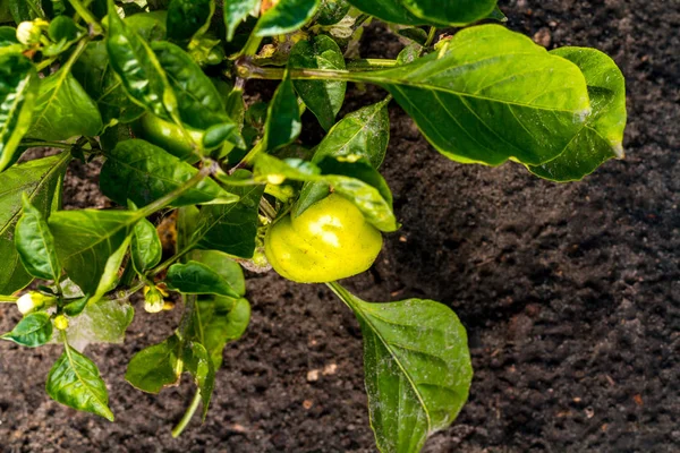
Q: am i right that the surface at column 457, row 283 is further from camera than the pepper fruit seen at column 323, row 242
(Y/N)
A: Y
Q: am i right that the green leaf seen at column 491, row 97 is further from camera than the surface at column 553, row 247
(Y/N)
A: N
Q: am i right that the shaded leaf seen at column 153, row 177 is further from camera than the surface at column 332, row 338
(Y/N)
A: N
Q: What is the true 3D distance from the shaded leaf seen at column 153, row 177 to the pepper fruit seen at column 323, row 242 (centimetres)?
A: 11.6
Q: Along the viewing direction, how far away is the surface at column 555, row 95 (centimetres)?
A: 58.2
